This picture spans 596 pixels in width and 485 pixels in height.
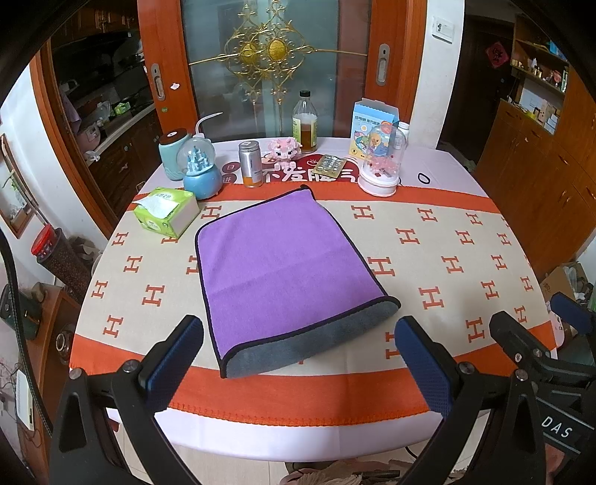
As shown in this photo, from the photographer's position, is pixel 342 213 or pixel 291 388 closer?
pixel 291 388

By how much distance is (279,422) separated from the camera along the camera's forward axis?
0.252 m

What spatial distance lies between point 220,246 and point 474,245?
587 millimetres

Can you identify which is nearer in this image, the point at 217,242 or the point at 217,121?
the point at 217,242

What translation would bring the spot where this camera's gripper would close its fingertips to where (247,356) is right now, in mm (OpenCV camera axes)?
(-69, 110, 162)

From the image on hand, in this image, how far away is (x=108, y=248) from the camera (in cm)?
44.0

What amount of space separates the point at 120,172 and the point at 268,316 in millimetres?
1555

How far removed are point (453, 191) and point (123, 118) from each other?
2.031 m

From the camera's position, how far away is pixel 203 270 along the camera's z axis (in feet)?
1.305

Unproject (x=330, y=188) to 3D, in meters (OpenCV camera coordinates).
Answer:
(0.084, -0.158, 0.549)

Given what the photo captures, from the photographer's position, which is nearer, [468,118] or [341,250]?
[341,250]

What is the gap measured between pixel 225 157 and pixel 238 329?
56.1cm

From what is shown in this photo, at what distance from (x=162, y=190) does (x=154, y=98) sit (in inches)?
20.66

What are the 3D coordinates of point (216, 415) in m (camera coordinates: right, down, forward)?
(-0.114, 0.231, 0.253)

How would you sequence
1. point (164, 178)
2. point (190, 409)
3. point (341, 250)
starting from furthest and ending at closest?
point (164, 178), point (341, 250), point (190, 409)

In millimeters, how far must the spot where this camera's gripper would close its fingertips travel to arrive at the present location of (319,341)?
205

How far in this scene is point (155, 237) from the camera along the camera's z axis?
1.505ft

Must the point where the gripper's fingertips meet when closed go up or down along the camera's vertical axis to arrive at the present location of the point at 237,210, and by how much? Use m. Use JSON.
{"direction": "up", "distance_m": 0.132}

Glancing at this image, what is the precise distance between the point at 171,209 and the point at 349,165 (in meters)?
0.491

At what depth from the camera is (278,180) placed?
0.574m

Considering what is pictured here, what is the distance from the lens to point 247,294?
14.59 inches

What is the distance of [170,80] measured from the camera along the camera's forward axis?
0.544 m

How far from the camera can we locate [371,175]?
1.686 ft

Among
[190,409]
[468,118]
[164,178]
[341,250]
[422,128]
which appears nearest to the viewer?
[190,409]

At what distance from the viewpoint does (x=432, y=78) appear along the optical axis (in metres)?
0.527

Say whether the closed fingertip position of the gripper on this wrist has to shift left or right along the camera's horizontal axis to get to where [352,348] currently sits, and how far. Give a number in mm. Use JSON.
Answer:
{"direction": "right", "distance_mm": 84}

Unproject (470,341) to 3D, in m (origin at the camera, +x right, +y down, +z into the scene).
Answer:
(0.314, 0.160, 0.304)
